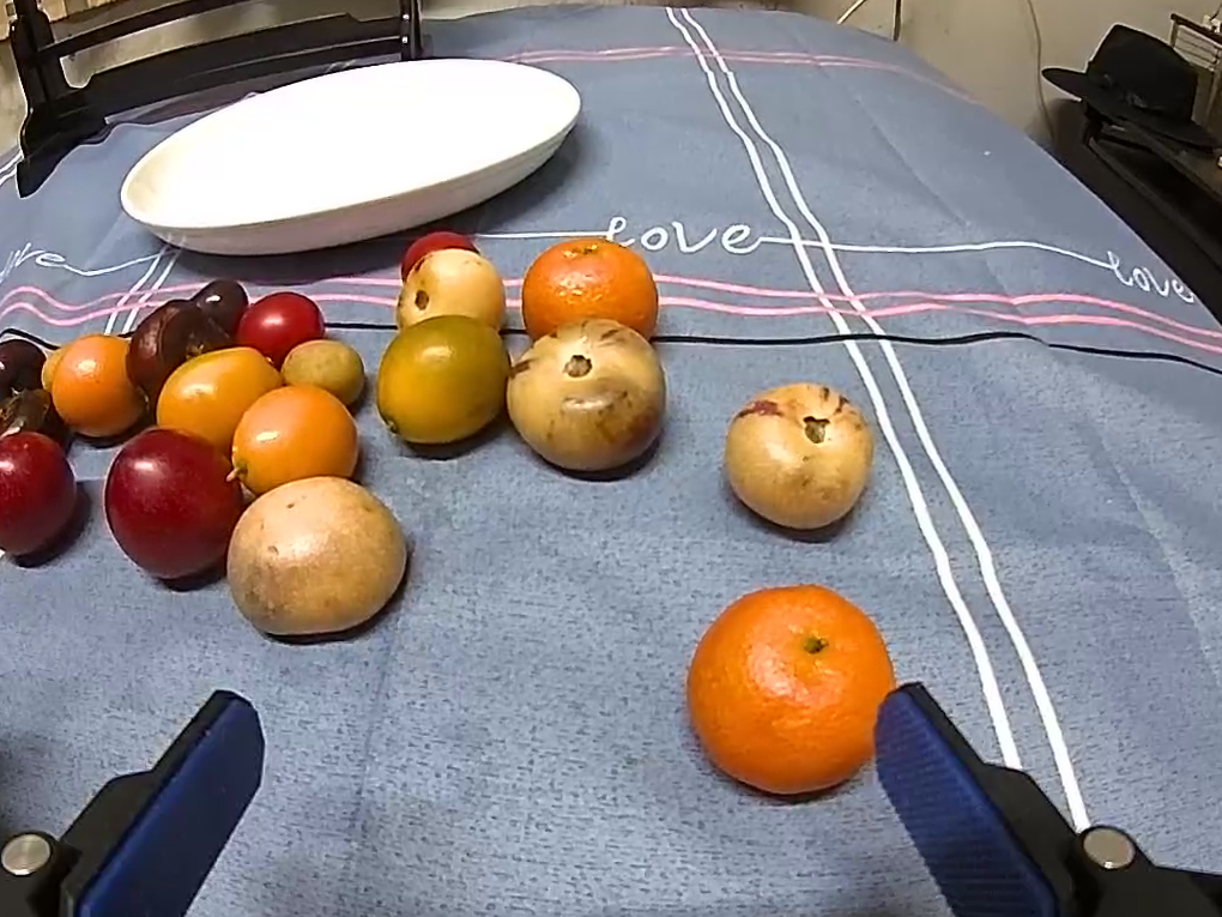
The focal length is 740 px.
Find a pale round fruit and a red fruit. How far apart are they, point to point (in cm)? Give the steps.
Pale round fruit: at (318, 553), depth ~ 16.1 cm
Red fruit: at (171, 499), depth ~ 17.1 cm
Difference in the image plane ~ 4.7 cm
Depth difference = 17.1 - 16.1 = 1.0 cm
Distance = sqrt(difference in the image plane**2 + depth difference**2) = sqrt(4.7**2 + 1.0**2) = 4.8 cm
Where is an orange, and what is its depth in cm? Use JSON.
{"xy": [791, 677], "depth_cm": 13.0}
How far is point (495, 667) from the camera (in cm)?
16.7
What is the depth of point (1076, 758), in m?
0.13
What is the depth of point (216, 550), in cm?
18.1
